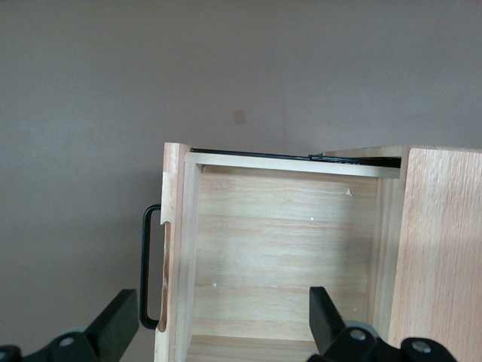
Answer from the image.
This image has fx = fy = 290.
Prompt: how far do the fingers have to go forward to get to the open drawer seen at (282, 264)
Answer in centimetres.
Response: 25.5

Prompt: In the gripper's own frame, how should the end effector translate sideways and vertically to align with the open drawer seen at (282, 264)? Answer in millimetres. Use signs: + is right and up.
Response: [72, -108]

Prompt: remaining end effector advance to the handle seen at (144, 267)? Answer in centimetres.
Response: 21.0

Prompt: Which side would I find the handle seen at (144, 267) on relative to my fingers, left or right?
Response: left

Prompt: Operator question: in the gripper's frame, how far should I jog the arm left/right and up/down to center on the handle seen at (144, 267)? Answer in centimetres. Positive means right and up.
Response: [-11.7, -9.2]

